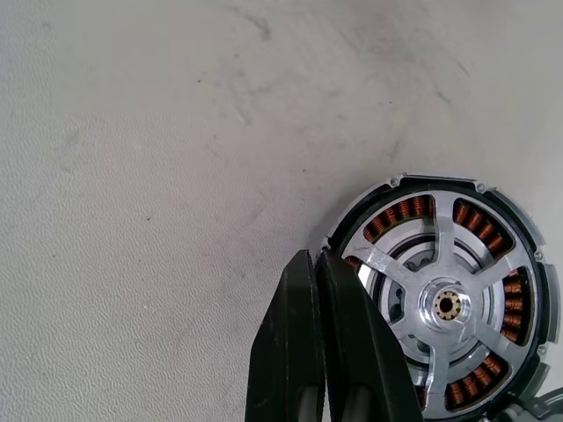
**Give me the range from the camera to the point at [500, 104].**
6.8 inches

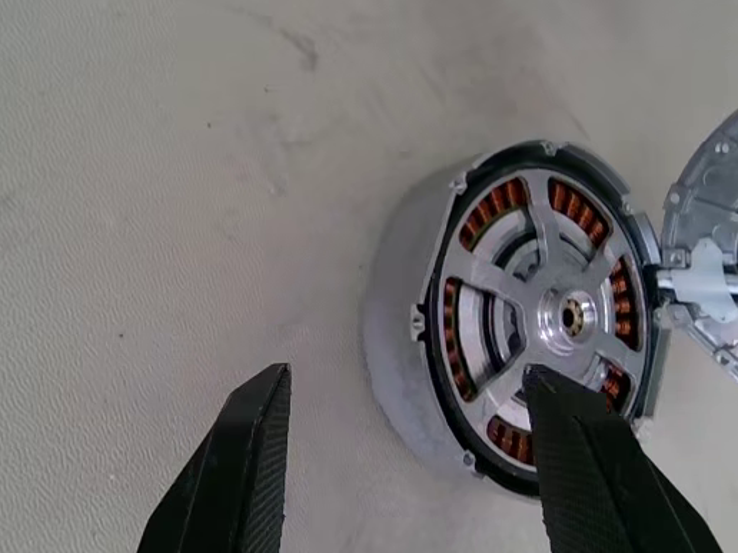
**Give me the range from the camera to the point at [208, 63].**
5.2 inches

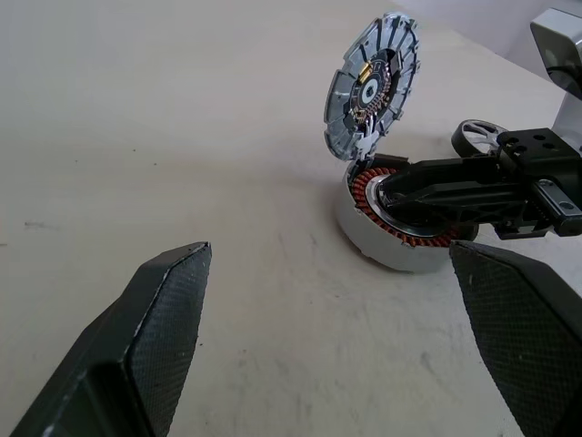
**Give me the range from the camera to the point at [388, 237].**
8.1 inches

